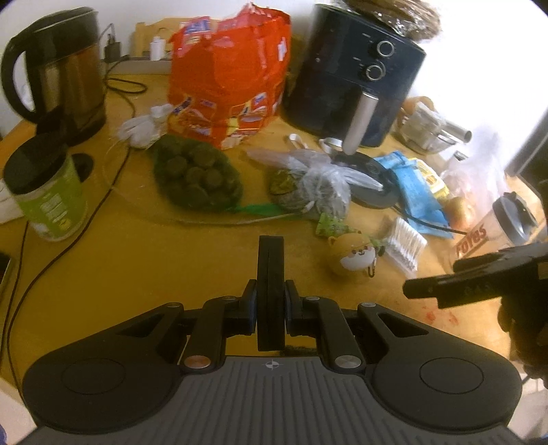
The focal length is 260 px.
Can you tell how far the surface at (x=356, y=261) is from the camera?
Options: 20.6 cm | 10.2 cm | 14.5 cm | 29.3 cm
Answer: 29.3 cm
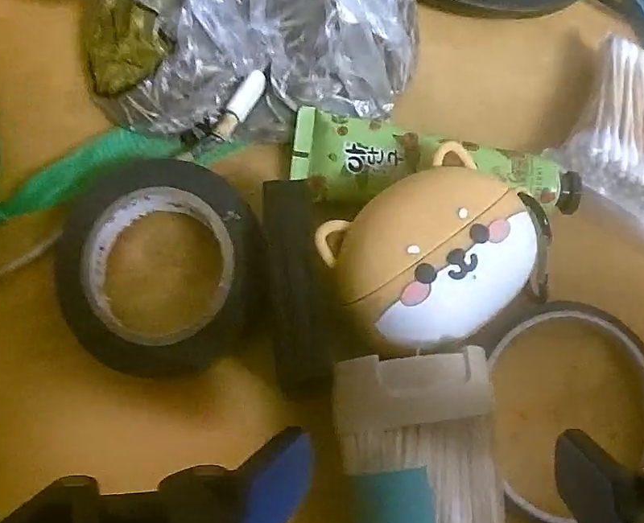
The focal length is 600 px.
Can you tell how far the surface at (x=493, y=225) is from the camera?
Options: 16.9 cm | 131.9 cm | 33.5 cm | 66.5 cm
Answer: 16.9 cm
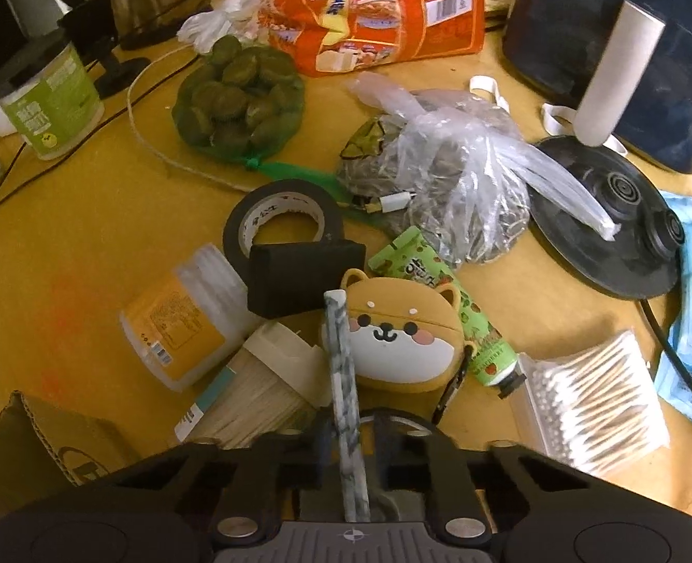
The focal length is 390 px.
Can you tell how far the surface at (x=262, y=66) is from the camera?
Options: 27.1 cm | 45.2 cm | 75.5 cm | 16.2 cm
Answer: 27.1 cm
